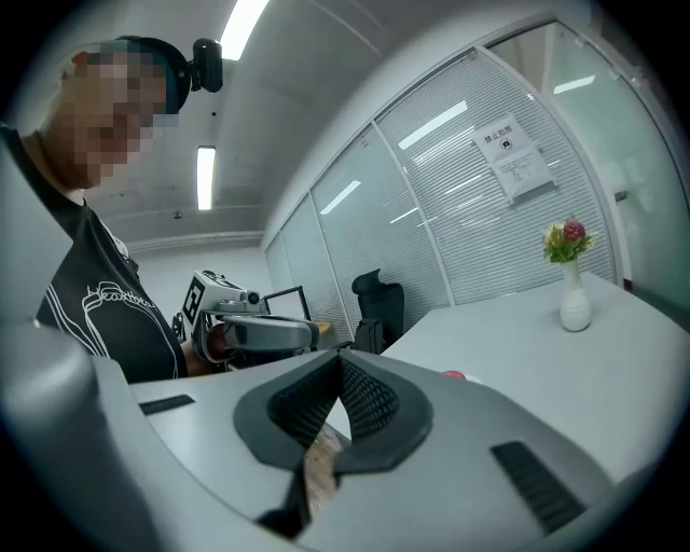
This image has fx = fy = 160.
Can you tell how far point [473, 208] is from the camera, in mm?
about 819 millimetres

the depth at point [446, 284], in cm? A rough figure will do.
about 101 centimetres

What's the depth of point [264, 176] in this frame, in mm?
about 2976 millimetres

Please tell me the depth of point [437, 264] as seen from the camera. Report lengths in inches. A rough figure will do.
about 42 inches

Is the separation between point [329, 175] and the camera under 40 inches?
no

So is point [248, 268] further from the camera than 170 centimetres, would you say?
yes

